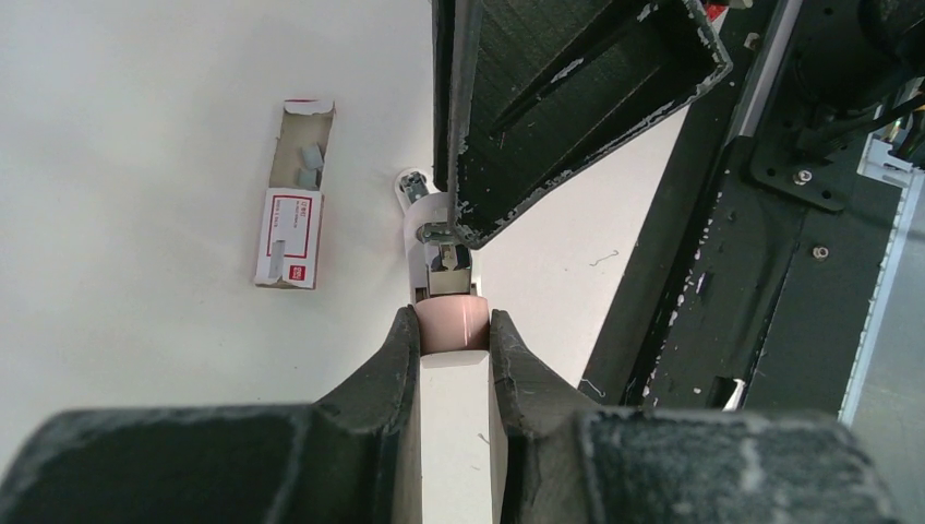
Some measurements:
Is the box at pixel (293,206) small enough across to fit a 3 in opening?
yes
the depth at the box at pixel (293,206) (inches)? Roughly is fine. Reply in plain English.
Maybe 13 in.
